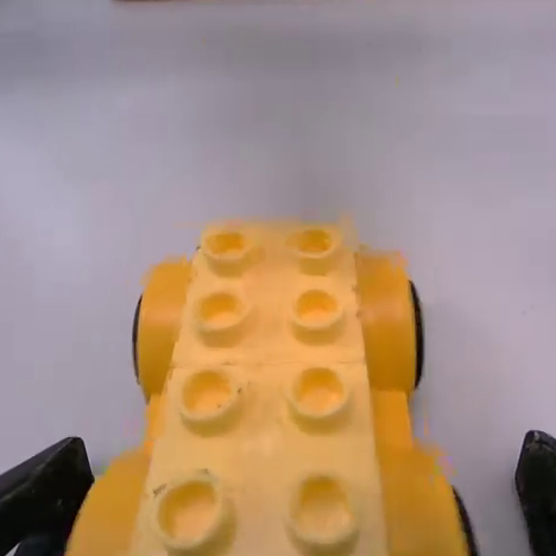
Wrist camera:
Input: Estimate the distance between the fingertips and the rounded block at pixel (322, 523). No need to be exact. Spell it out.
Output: Four centimetres.
